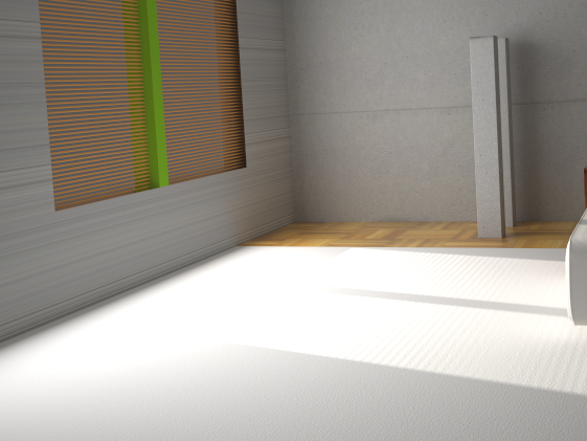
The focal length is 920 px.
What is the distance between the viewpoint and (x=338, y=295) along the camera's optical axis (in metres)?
5.99

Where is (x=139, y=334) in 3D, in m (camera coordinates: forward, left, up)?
(5.34, 0.87, -0.64)

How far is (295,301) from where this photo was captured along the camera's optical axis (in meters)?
5.92

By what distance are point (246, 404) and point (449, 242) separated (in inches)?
157

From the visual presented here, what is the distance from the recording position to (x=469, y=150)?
28.4ft

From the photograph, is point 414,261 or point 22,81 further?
point 414,261

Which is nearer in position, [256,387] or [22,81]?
[256,387]

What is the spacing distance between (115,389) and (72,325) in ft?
4.58

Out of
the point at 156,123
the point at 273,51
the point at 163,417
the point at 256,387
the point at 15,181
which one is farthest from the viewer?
the point at 273,51

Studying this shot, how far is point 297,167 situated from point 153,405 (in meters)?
5.45

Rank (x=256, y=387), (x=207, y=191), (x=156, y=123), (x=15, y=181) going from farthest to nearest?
1. (x=207, y=191)
2. (x=156, y=123)
3. (x=15, y=181)
4. (x=256, y=387)

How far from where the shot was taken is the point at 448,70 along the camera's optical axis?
861 cm

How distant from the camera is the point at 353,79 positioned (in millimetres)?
8977

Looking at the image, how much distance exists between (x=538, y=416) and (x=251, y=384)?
4.32 feet

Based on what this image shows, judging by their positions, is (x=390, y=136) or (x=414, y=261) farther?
(x=390, y=136)

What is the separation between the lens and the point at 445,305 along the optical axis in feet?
18.2

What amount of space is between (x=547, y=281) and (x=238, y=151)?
3.63m

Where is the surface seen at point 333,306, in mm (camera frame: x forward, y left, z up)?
(5713, -246, -523)

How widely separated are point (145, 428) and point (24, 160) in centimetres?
231

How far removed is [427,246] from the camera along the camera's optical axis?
7559mm

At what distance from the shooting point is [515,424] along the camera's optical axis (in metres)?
3.59

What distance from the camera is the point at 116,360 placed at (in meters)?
4.84

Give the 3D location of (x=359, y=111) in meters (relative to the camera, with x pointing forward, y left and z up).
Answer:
(9.01, -0.65, 1.07)
